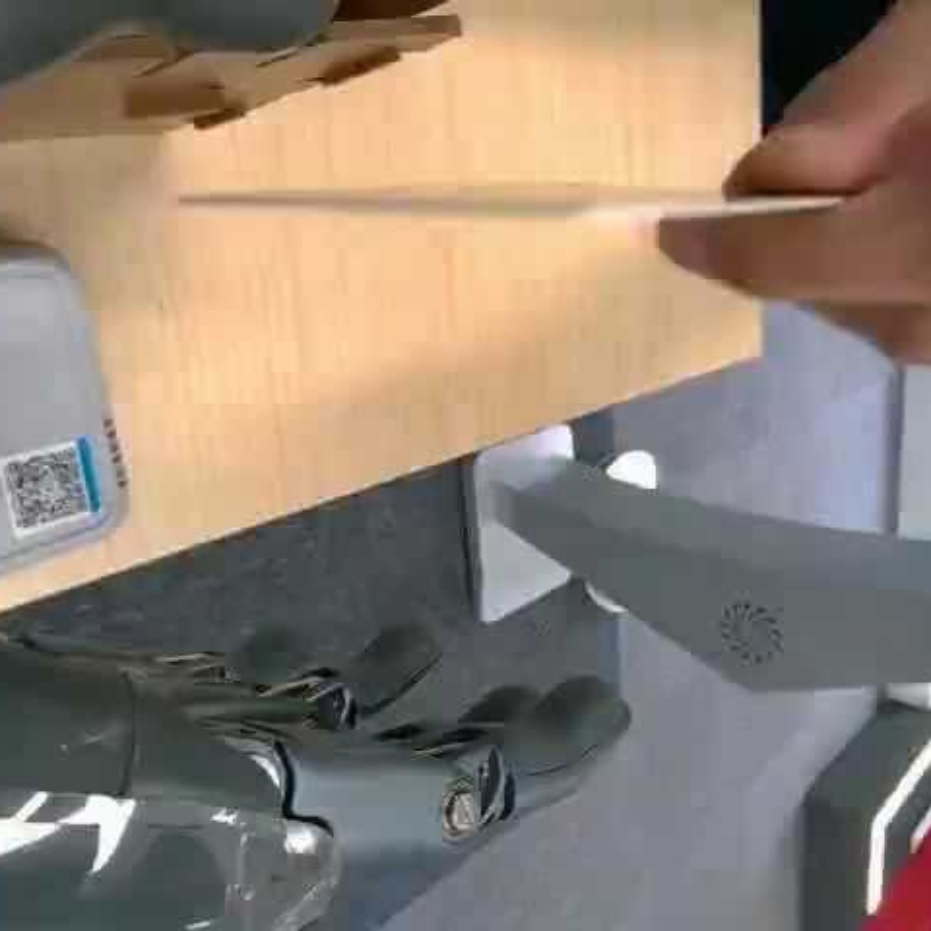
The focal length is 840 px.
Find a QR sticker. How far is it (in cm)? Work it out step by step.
Pixel: (43, 476)
Opposite edges: (8, 498), (89, 478)
Size in pixels = sqrt((89 - 8)^2 + (498 - 478)^2) = 83 px
Real size: about 2.2 cm
Depth = focal length * real size / size in pixels = 840 * 2.2 / 83 = 22.3 cm
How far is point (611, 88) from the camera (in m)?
0.426
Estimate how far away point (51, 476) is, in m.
0.232
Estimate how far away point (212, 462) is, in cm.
29.8
